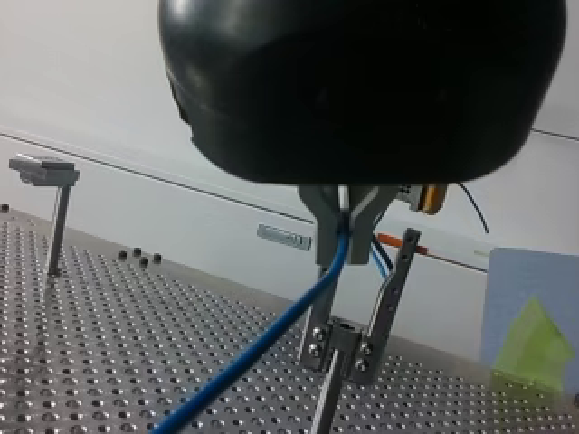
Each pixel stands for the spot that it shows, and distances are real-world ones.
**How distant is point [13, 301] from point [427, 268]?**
75.8 centimetres

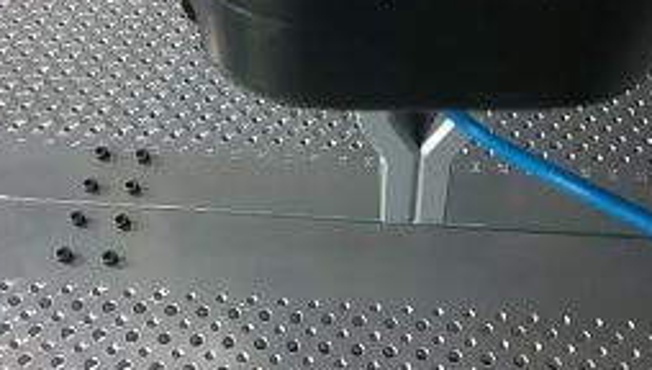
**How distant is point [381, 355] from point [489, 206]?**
14.2 centimetres

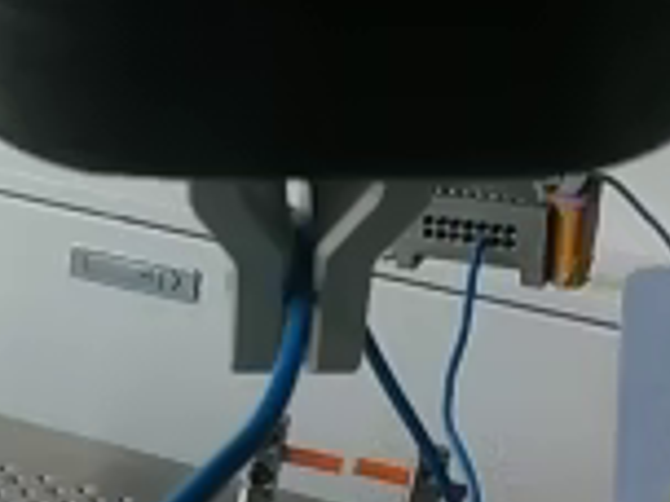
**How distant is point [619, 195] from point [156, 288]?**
41.6 centimetres

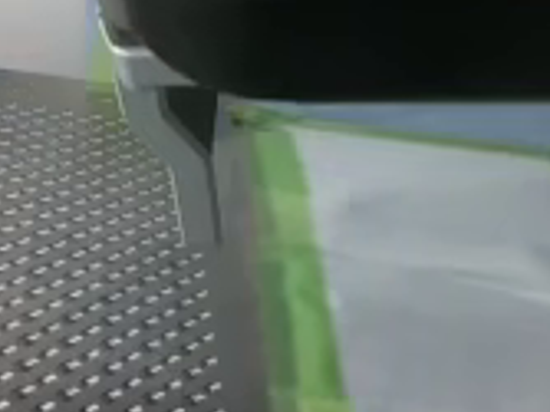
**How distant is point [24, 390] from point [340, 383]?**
16.1 centimetres

